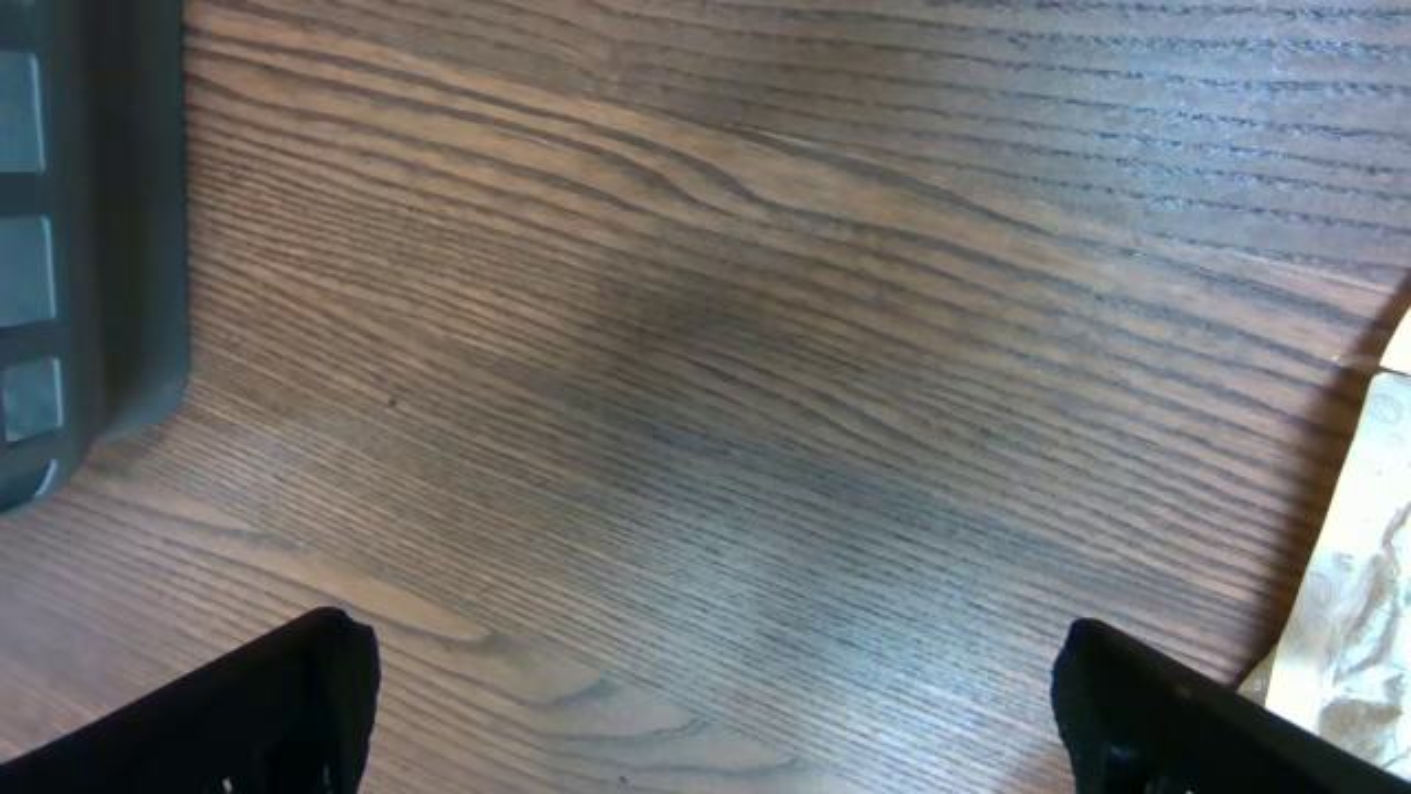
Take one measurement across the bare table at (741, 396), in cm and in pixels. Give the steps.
Actual size ≈ 31.7 cm
Edges: (190, 396), (1328, 396)
Apparent size = 1328 − 190 = 1138 px
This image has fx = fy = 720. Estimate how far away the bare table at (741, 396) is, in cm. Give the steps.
Depth = focal length × actual size / apparent size = 720 × 31.7 / 1138 = 20.1 cm
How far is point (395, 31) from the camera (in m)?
0.184
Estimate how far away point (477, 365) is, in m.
0.204
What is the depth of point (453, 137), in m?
0.187
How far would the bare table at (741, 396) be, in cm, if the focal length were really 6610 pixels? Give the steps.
Depth = focal length × actual size / apparent size = 6610 × 31.7 / 1138 = 184.1 cm
